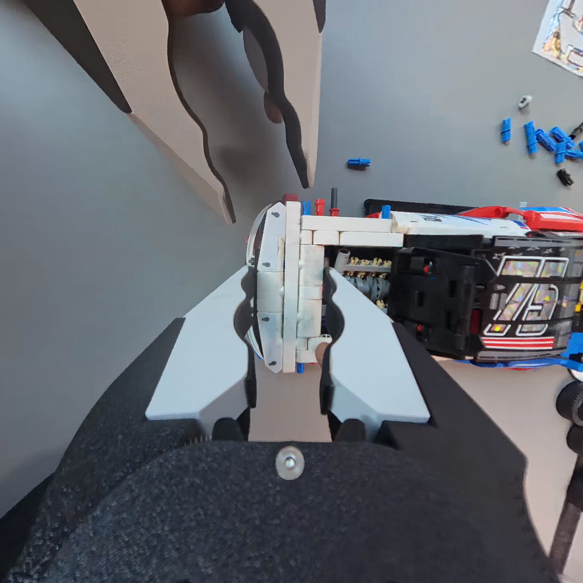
Of the spot at <335, 379> and the spot at <80, 243>, the more distant from the viewpoint is the spot at <80, 243>.
The range from the camera to the spot at <280, 305> is fifteen centimetres.
From the viewpoint of this photo, the spot at <363, 223> is fourteen centimetres away.
